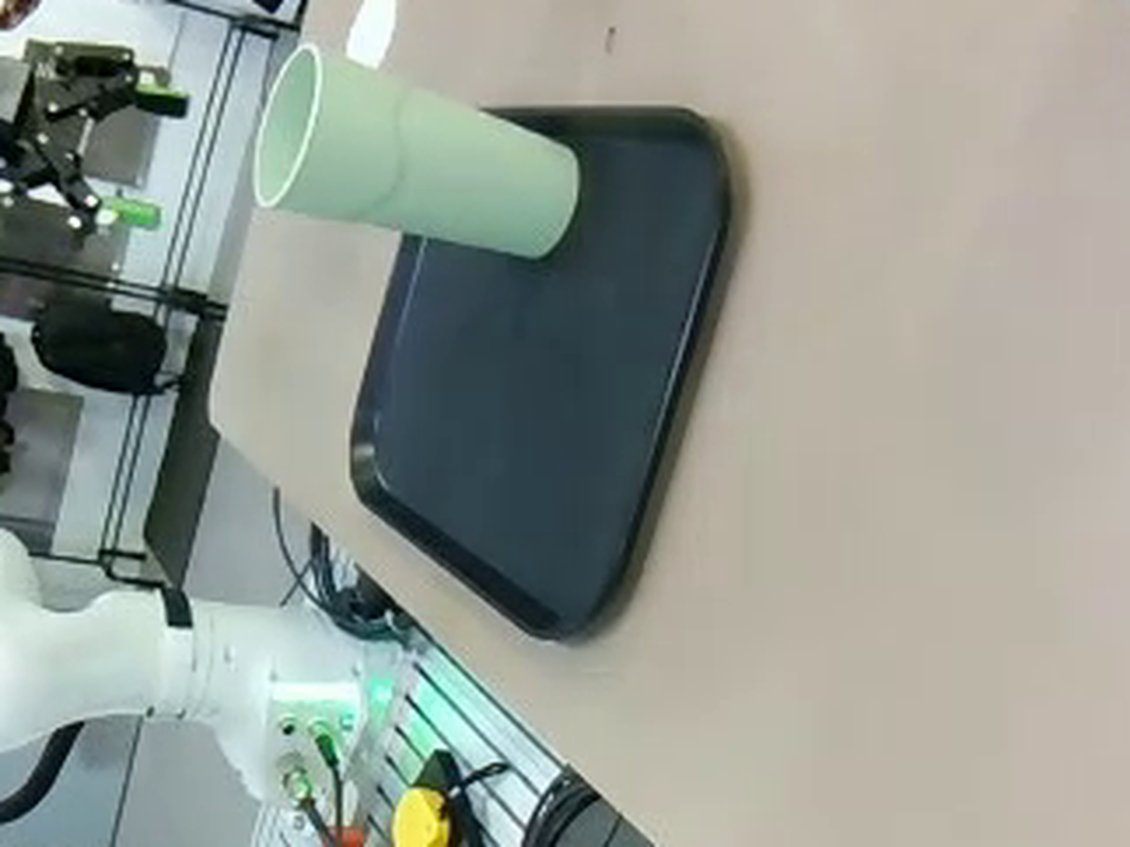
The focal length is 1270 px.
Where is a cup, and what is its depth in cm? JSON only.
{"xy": [358, 145], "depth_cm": 58.8}
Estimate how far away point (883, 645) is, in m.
0.431
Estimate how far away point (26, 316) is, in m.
4.213
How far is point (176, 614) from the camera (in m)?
1.086
